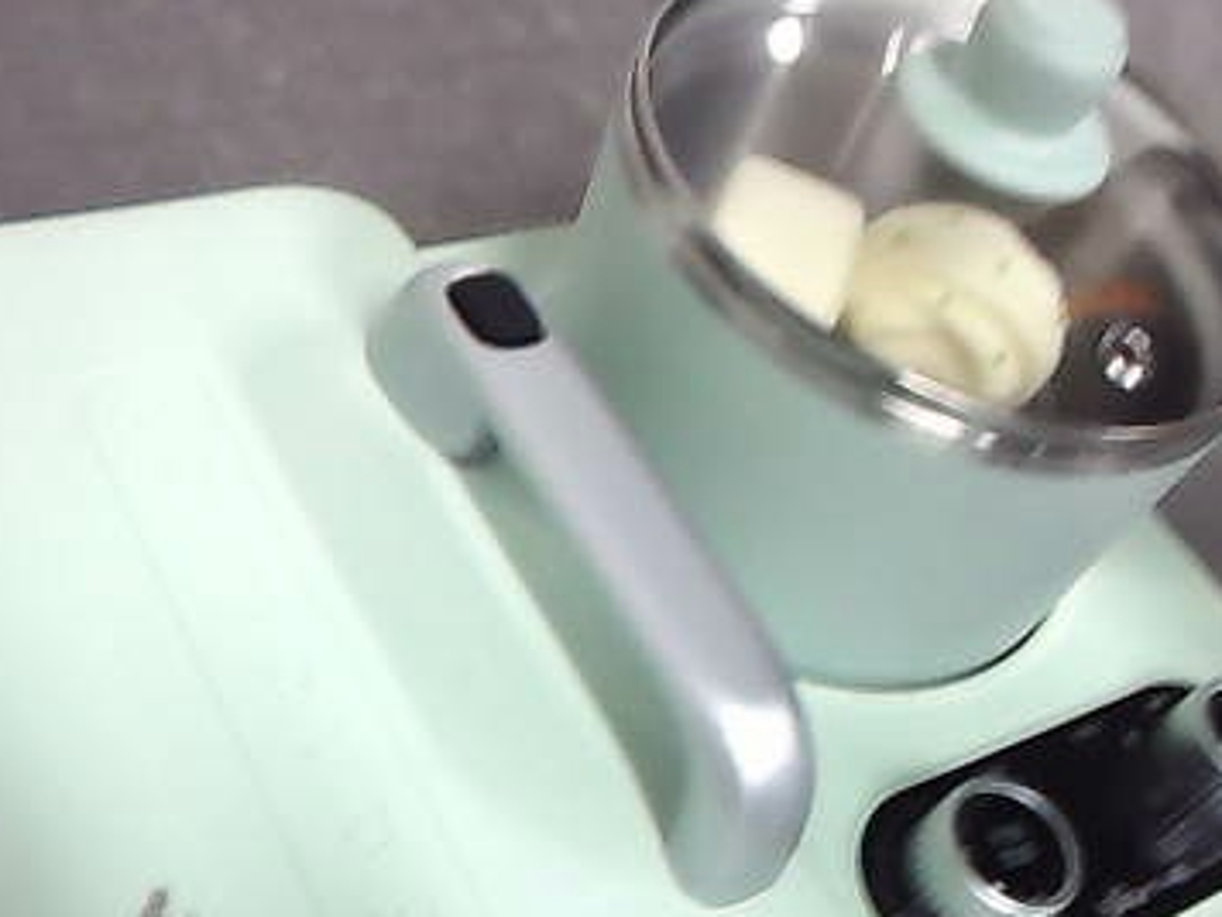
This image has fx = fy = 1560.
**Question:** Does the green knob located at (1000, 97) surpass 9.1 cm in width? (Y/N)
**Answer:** N

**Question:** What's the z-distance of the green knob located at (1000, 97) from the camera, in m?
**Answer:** 0.324 m

